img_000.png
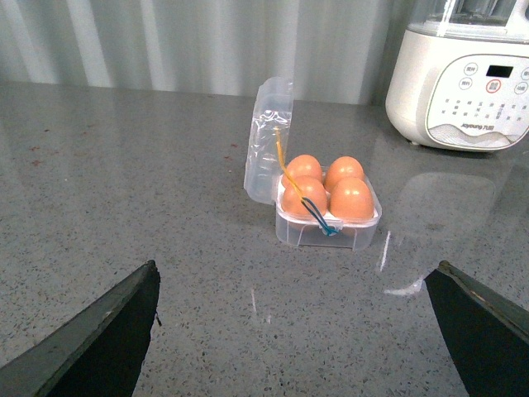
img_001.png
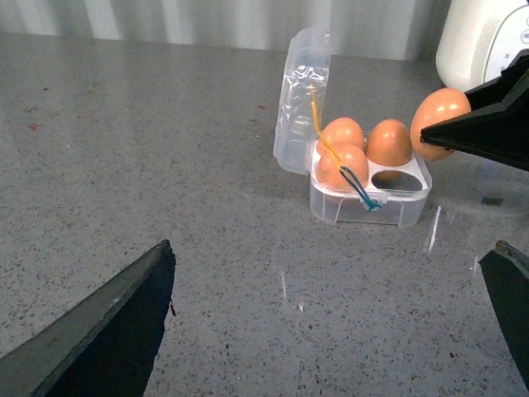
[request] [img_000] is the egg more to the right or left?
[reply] Right
